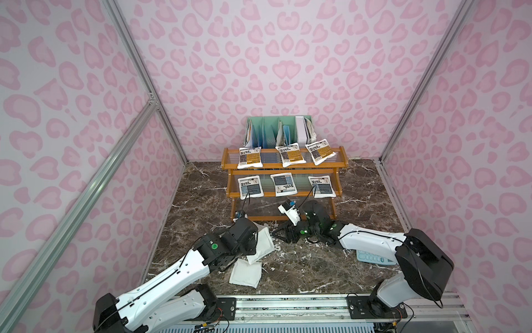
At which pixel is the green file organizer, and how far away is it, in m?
(268, 131), 1.106 m
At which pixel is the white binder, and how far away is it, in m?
(300, 122), 1.038 m
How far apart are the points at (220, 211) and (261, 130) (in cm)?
46.3
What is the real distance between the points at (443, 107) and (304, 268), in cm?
86.5
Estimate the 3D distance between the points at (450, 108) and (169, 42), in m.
1.124
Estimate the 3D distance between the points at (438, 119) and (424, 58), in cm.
25.4
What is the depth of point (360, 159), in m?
1.261
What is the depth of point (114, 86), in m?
0.744
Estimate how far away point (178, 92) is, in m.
0.956
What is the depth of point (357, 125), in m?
1.101
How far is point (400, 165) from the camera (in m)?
1.127
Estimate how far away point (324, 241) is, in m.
0.655
